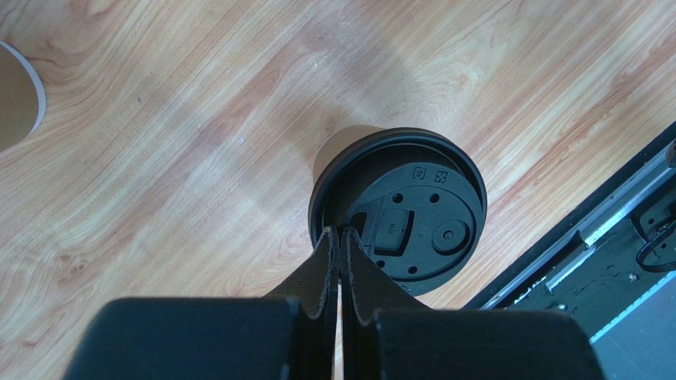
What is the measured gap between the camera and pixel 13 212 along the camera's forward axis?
0.217 m

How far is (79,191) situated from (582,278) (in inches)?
17.41

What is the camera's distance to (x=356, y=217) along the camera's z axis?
0.148 meters

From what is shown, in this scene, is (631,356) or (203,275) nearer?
(203,275)

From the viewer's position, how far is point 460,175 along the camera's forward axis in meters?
0.149

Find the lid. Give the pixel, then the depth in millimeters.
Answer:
(404,229), 158 millimeters

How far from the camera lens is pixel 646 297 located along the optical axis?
370 mm

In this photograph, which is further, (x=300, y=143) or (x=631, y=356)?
(x=631, y=356)

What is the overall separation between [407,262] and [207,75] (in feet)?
0.542

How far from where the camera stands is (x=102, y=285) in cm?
24.6

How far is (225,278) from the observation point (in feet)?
0.868

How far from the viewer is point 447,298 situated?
0.319 metres

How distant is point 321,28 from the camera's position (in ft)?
0.716

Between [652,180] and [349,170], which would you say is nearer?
[349,170]

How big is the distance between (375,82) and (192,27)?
0.120 meters

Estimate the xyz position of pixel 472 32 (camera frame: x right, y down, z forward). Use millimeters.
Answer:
(91, -113, 239)

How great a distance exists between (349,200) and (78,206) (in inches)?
7.66

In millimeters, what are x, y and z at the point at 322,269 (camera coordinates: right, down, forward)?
(-6, 21, 96)
